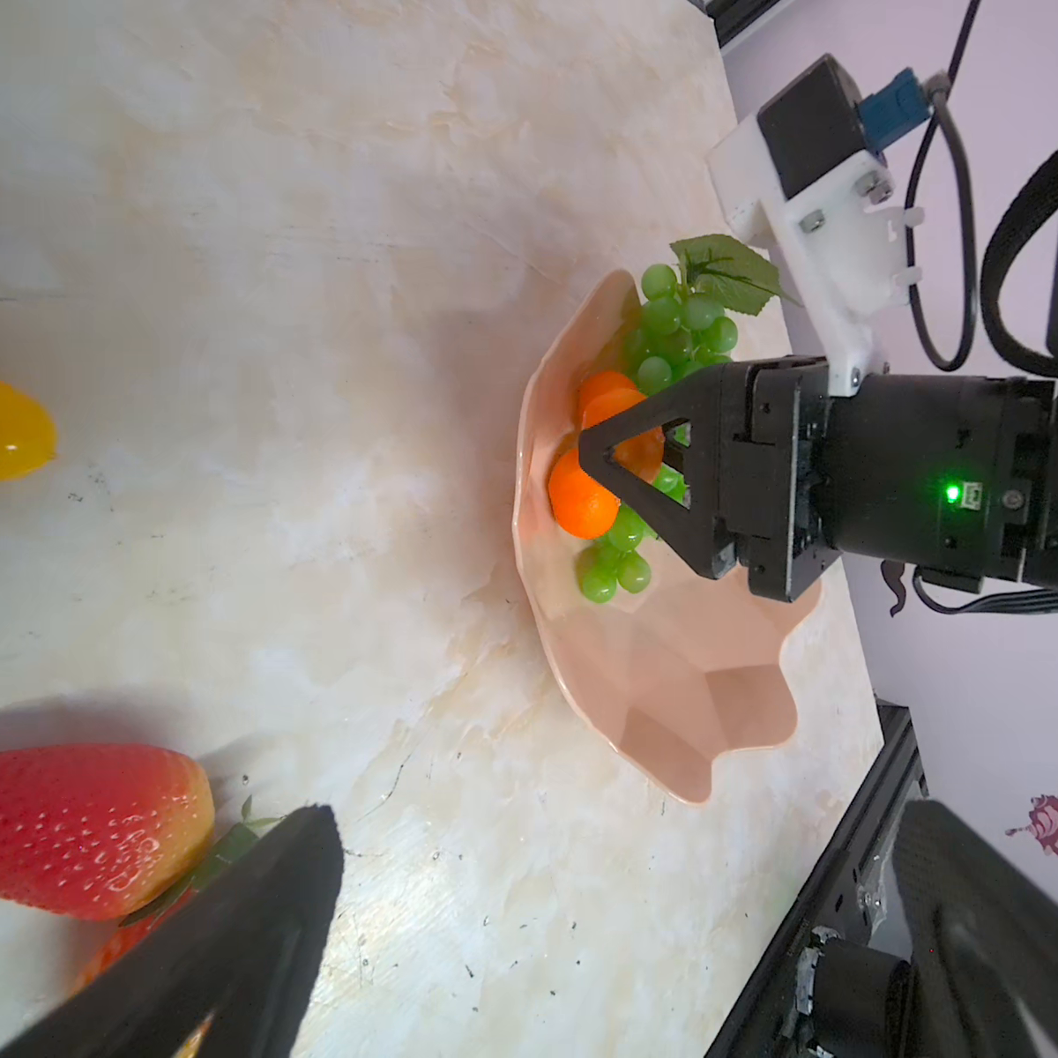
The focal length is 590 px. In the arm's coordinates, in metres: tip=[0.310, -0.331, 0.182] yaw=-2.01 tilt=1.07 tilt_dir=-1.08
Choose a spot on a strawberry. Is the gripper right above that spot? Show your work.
Strawberry: pixel (71, 828)
Going straight down, the gripper lands at: (257, 774)
Error right in the image ≈ -0.050 m
Error up in the image ≈ -0.007 m
Image right, in the arm's axes = (cos(yaw), sin(yaw)) = (cos(-2.01), sin(-2.01)) = (-0.425, -0.905)
Image up, in the arm's axes = (-sin(yaw), cos(yaw)) = (0.905, -0.425)
Move = error right × image right + error up × image up = -0.050 × (-0.425, -0.905) + (-0.007) × (0.905, -0.425) = (0.015, 0.048) m
New position = tip + move = (0.310, -0.331) + (0.015, 0.048) = (0.325, -0.283) m
Distance to move = √(0.015² + 0.048²) = 0.050 m
Lined up (within 0.02 m)? 0.050 ≥ 0.02, so no
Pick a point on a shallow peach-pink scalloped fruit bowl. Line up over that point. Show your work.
Shallow peach-pink scalloped fruit bowl: pixel (666, 663)
Going straight down, the gripper lands at: (257, 774)
Error right in the image ≈ 0.204 m
Error up in the image ≈ 0.044 m
Image right, in the arm's axes = (cos(yaw), sin(yaw)) = (cos(-2.01), sin(-2.01)) = (-0.425, -0.905)
Image up, in the arm's axes = (-sin(yaw), cos(yaw)) = (0.905, -0.425)
Move = error right × image right + error up × image up = 0.204 × (-0.425, -0.905) + 0.044 × (0.905, -0.425) = (-0.047, -0.203) m
New position = tip + move = (0.310, -0.331) + (-0.047, -0.203) = (0.263, -0.534) m
Distance to move = √((-0.047)² + (-0.203)²) = 0.208 m
Lined up to begin with (within 0.02 m)? 0.208 ≥ 0.02, so no
